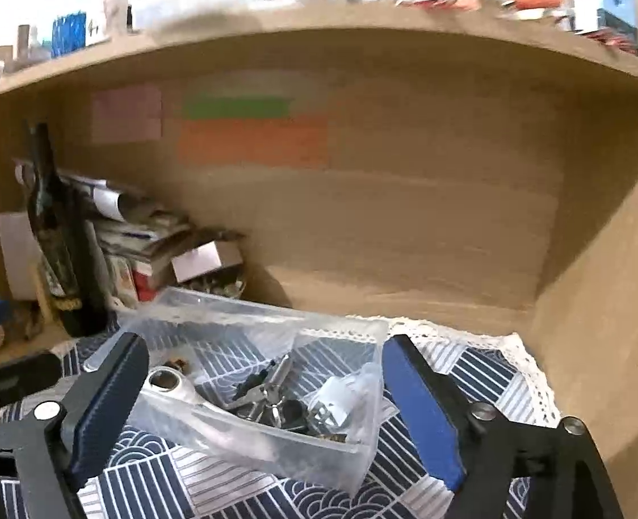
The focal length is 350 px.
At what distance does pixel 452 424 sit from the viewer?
7.3cm

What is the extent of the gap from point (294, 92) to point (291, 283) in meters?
0.262

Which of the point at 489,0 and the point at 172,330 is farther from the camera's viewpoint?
the point at 172,330

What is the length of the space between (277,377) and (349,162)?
10.46 inches

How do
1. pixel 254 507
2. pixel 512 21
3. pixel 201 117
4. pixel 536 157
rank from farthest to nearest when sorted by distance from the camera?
pixel 201 117 → pixel 536 157 → pixel 254 507 → pixel 512 21

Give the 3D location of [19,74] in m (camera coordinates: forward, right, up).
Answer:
(0.217, -0.293, 0.190)

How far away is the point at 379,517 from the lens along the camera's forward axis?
225mm

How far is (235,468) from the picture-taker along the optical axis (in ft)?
0.853

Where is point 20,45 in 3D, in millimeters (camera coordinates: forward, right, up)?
(245, -348, 263)

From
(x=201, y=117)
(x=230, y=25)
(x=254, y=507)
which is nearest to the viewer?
(x=230, y=25)

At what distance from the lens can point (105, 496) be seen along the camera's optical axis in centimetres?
20.4

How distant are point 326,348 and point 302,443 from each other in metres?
0.197

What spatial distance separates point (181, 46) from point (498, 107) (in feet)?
1.127

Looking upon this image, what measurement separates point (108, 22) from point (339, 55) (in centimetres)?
21.5

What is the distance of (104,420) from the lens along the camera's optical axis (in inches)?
2.67

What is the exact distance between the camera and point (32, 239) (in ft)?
1.263

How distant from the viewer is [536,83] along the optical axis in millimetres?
289

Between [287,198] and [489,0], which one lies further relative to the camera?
[287,198]

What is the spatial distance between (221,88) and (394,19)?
0.307 m

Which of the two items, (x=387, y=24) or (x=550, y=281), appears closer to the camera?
(x=387, y=24)

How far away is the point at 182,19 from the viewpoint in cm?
17.2

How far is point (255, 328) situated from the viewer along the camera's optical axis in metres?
0.433

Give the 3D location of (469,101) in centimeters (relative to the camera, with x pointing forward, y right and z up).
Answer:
(35.3, 18.2, 17.9)
